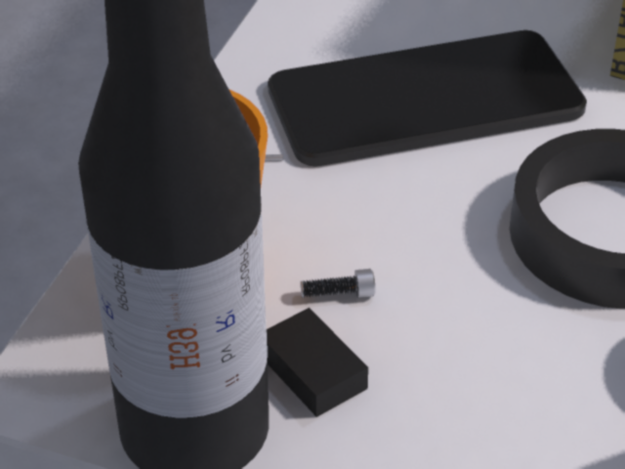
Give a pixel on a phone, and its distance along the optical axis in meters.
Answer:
(423, 97), 0.697 meters

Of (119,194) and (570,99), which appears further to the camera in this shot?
(570,99)

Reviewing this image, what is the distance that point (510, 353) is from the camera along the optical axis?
0.581m

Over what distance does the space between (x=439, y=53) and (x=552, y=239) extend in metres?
0.165

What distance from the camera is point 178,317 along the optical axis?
1.537 feet

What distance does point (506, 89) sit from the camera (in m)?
0.702

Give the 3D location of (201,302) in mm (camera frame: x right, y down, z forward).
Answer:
(-37, 23, 466)

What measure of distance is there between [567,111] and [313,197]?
0.139 metres

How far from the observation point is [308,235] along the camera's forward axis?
634 millimetres

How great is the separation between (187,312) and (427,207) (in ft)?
0.683

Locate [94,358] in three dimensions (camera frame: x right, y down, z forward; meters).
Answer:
(-0.091, 0.052, 0.580)

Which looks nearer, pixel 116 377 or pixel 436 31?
pixel 116 377

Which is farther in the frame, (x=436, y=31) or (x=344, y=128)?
(x=436, y=31)

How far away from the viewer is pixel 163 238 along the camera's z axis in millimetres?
444

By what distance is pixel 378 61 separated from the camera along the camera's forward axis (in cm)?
72.0

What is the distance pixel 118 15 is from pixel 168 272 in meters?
0.090

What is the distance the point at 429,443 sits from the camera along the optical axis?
0.546 m

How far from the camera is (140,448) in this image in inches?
20.75
